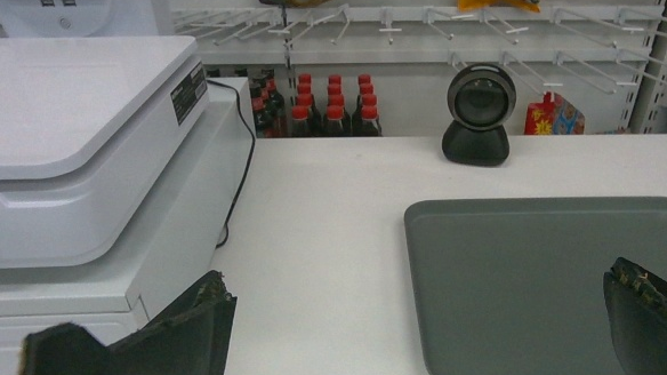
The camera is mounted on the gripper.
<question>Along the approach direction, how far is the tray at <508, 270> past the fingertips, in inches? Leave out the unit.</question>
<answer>10.4</answer>
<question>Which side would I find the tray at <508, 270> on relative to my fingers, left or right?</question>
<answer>right</answer>
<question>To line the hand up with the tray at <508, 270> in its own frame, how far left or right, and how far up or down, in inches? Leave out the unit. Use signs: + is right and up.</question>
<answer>[4.9, -9.3]</answer>
